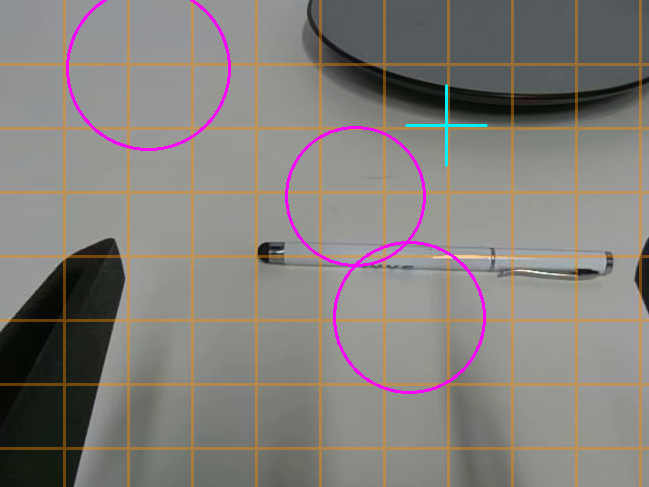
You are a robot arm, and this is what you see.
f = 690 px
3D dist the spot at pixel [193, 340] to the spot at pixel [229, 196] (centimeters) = 9.0
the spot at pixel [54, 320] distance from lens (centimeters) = 10.9
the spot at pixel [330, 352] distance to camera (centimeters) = 24.4
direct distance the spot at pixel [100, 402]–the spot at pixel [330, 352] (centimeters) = 8.1
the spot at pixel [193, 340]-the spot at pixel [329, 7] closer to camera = spot at pixel [193, 340]
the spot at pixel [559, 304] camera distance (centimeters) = 26.1
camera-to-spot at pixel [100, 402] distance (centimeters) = 22.8
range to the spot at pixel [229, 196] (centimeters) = 32.0
